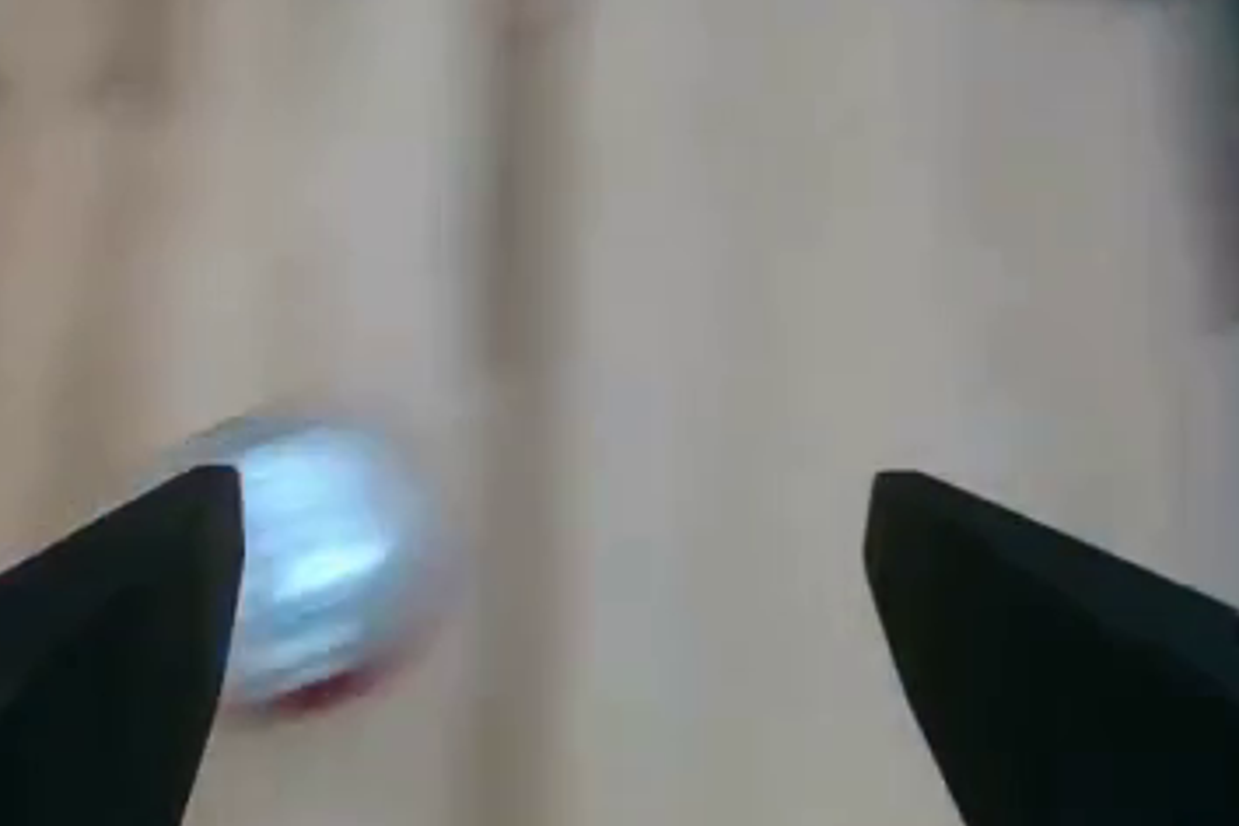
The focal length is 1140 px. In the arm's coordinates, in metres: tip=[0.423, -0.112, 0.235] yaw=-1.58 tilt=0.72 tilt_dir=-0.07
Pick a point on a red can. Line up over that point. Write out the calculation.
Red can: pixel (302, 561)
Spot straight below the gripper: (445, 673)
Gap right in the picture: about -0.033 m
Gap up in the picture: about 0.012 m
Picture right, in the arm's axes = (cos(yaw), sin(yaw)) = (cos(-1.58), sin(-1.58)) = (-0.009, -1.000)
Picture up, in the arm's axes = (-sin(yaw), cos(yaw)) = (1.000, -0.009)
Move = gap right * picture right + gap up * picture up = -0.033 * (-0.009, -1.000) + 0.012 * (1.000, -0.009) = (0.012, 0.033) m
Goal = tip + move = (0.423, -0.112) + (0.012, 0.033) = (0.435, -0.079) m
Distance to move = sqrt(0.012^2 + 0.033^2) = 0.035 m
Lined up already (within 0.02 m)? 0.035 >= 0.02, so no
